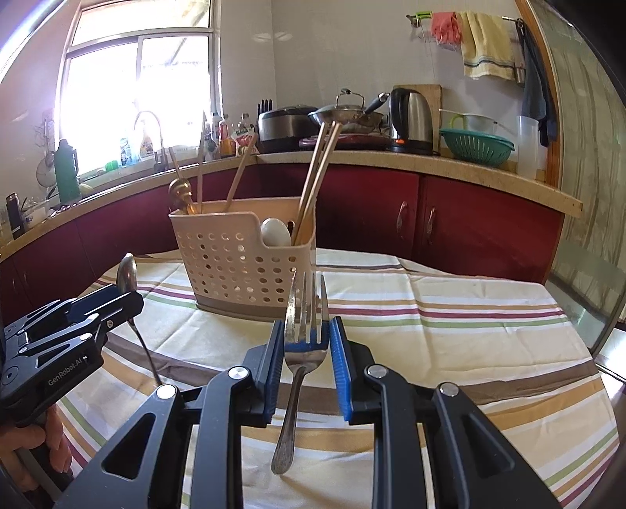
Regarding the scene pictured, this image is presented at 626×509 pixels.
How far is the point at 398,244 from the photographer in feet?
2.005

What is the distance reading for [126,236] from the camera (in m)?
0.664

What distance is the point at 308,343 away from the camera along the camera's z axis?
4.29 inches

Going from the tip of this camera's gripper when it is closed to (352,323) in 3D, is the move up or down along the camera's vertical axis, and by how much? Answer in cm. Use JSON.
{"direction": "down", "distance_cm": 3.3}

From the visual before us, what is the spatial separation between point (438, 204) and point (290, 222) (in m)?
0.405

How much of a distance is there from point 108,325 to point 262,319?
0.204 meters

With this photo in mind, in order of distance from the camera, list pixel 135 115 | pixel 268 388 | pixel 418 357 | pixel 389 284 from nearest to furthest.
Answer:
pixel 268 388 → pixel 418 357 → pixel 389 284 → pixel 135 115

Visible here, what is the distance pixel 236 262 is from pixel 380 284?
21.9 cm

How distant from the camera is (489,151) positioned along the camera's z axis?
526 millimetres

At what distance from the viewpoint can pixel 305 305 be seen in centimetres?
12.4

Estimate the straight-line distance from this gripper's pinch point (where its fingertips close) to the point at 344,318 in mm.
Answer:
182

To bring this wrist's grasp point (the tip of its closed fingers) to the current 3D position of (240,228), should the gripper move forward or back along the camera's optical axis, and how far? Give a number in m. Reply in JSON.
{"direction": "forward", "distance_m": 0.117}

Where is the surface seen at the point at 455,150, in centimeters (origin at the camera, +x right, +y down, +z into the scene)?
(52.5, -41.3, 64.3)

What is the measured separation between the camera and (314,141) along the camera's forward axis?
2.743 feet

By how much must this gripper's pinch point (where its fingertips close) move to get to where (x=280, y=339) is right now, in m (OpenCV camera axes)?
(-0.012, -0.004, -0.023)

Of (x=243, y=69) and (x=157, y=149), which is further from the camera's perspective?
(x=243, y=69)

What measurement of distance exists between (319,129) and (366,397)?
3.547ft

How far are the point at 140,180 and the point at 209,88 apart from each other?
1.061 metres

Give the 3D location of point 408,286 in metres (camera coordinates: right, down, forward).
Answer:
(0.159, 0.027, 0.347)

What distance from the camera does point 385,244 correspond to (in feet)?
2.112

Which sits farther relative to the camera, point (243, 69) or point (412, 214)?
point (243, 69)

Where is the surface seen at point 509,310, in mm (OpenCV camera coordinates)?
(319, 66, 269)

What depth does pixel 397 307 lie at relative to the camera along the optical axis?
1.005 feet

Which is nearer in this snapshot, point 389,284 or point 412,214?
point 389,284

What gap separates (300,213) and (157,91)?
155.5 cm

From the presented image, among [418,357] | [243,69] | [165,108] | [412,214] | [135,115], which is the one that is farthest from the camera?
[243,69]

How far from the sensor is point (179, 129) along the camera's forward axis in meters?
1.171
